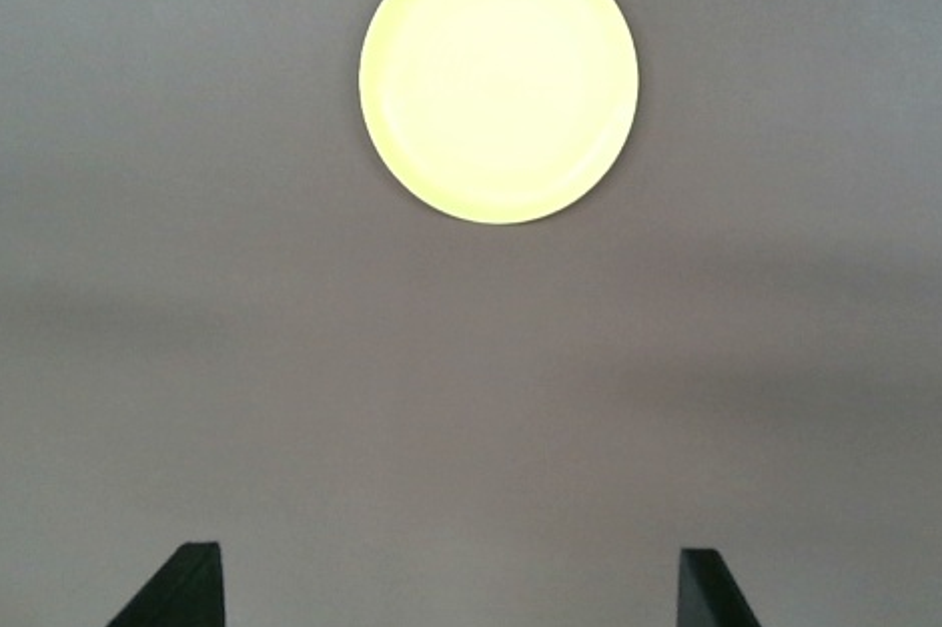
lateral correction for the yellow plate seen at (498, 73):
Right by 0.006 meters.
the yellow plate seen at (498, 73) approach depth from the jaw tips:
0.379 meters.
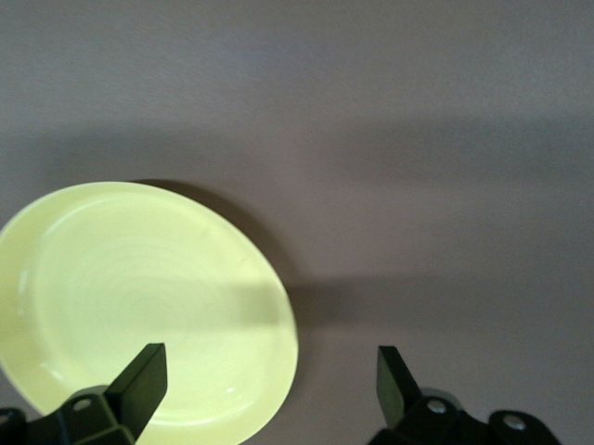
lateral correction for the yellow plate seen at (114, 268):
Left by 0.095 meters.
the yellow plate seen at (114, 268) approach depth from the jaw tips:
0.046 meters.
